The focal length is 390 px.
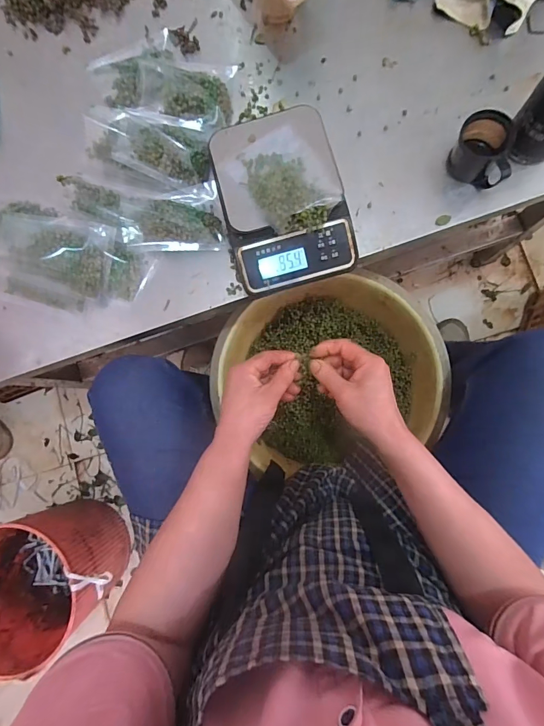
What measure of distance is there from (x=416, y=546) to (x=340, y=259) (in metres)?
0.355

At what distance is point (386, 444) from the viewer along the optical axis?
402 millimetres

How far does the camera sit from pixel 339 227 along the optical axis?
483 millimetres

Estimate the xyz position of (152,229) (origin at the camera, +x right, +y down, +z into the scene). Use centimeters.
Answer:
(-15.3, -17.1, 49.5)

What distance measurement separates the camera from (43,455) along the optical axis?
986 millimetres

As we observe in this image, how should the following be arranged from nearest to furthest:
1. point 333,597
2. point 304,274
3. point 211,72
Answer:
point 333,597 → point 304,274 → point 211,72

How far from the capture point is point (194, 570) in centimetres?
37.6

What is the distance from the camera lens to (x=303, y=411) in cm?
66.6

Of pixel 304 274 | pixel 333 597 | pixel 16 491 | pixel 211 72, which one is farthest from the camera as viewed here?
pixel 16 491

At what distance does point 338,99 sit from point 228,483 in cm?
53.6

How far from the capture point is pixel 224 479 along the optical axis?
0.399 metres

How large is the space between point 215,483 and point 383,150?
48.5cm

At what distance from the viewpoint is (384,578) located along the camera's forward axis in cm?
36.4

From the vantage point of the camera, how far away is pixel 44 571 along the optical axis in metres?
0.897

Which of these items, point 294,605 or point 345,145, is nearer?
point 294,605

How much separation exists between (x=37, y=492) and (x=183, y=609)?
0.801m

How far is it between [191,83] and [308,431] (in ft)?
1.833

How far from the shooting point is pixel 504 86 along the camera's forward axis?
0.523 meters

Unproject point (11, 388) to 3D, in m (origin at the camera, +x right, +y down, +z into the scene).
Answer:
(-0.661, 0.066, 0.979)

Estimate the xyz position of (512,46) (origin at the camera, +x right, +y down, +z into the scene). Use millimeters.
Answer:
(331, -435, 532)

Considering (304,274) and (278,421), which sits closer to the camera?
(304,274)

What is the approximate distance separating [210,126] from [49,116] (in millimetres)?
251
